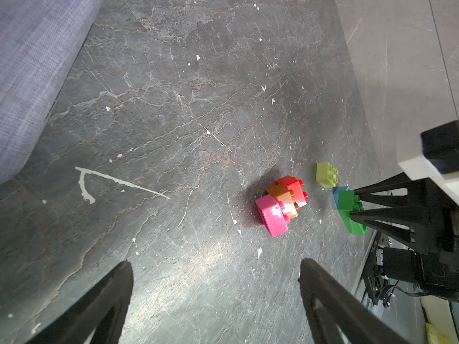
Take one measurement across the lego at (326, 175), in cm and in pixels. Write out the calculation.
Physical size ≈ 4.2 cm
Endpoints: (326, 162), (326, 187)
Apparent size = 187 - 162 = 25 px
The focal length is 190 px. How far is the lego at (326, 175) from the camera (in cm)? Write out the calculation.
Depth = focal length * physical size / apparent size = 190 * 4.2 / 25 = 31.9 cm
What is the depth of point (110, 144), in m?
0.143
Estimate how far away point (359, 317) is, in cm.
6.3
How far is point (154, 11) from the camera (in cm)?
18.2
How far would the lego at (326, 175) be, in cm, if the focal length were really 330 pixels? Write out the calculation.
Depth = focal length * physical size / apparent size = 330 * 4.2 / 25 = 55.4 cm
